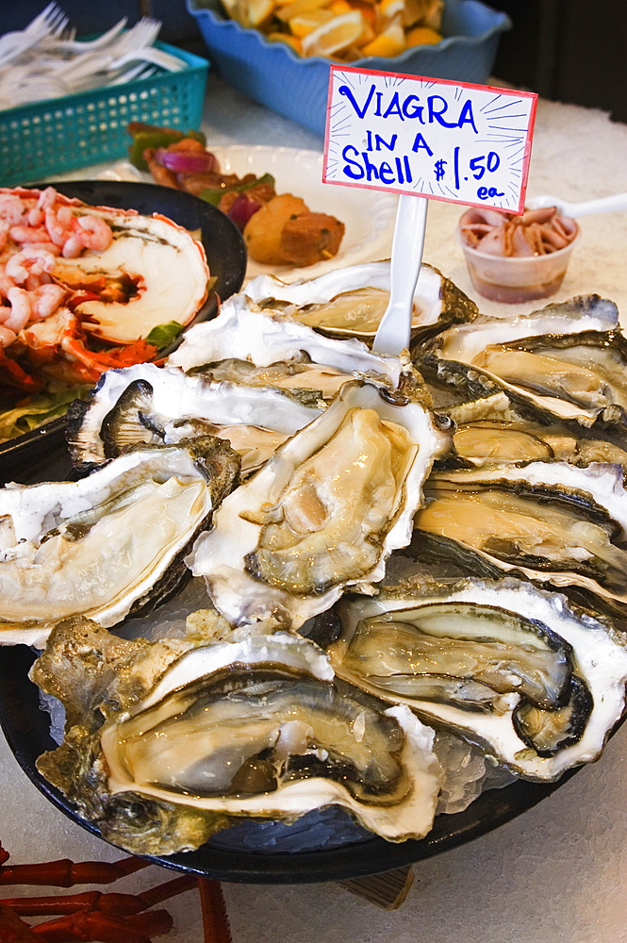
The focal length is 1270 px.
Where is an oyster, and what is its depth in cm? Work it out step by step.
Position in the image: (227, 742)
Edge pixels: (35, 680), (439, 768)
Span in the image = √((439 - 35)² + (768 - 680)²) = 413 px
Actual span ≈ 17.1 cm
Distance from the camera = focal length × actual span / span in the image = 1270 × 17.1 / 413 = 52.6 cm
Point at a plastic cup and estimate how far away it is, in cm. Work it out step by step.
Position in the image: (517, 272)
Edge pixels: (469, 272), (565, 272)
Span in the image = 565 - 469 = 96 px
Actual span ≈ 6.2 cm
Distance from the camera = focal length × actual span / span in the image = 1270 × 6.2 / 96 = 82.0 cm
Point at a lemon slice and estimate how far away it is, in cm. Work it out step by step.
Position in the image: (335, 35)
Edge pixels: (303, 52), (363, 19)
Span in the image = √((363 - 303)² + (52 - 19)²) = 68 px
Actual span ≈ 5.3 cm
Distance from the camera = focal length × actual span / span in the image = 1270 × 5.3 / 68 = 99.0 cm
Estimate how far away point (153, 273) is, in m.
0.818
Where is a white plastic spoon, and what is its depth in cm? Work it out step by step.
Position in the image: (403, 274)
Edge pixels: (391, 352), (416, 197)
Span in the image = √((416 - 391)² + (352 - 197)²) = 157 px
Actual span ≈ 7.9 cm
Distance from the camera = focal length × actual span / span in the image = 1270 × 7.9 / 157 = 63.9 cm
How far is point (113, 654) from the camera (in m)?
0.538
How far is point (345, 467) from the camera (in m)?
0.583
